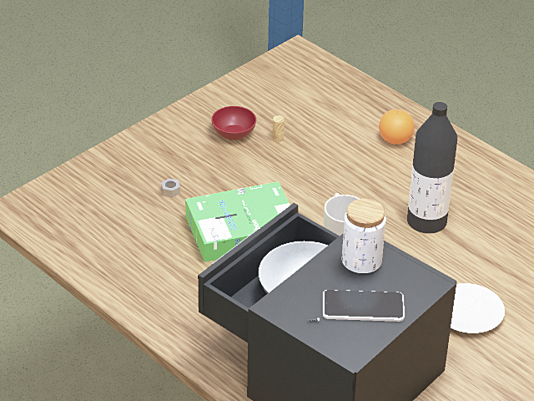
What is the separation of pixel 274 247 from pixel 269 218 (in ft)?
0.817

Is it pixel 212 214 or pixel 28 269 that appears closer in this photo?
pixel 212 214

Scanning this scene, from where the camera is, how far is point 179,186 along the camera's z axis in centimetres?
334.8

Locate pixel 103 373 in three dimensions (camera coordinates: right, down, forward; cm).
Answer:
(-44.8, 47.1, 412.2)

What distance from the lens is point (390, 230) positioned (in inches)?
129.16

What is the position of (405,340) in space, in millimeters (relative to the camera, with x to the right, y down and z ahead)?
(251, 254, 2738)

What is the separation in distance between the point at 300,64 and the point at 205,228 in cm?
71.6

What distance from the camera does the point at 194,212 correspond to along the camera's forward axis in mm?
3233

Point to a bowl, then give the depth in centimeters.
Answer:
(234,122), 355.2 centimeters

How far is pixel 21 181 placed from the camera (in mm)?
4740

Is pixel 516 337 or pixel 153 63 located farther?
pixel 153 63

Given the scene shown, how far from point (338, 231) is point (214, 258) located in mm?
269

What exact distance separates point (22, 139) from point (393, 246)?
2.285 meters

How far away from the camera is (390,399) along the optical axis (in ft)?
9.222

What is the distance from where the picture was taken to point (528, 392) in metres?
2.924

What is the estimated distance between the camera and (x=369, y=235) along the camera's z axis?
2.758 meters

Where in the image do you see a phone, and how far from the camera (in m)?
[363,305], 2.750 m

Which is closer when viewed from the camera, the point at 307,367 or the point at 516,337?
the point at 307,367

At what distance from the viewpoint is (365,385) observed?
2689mm
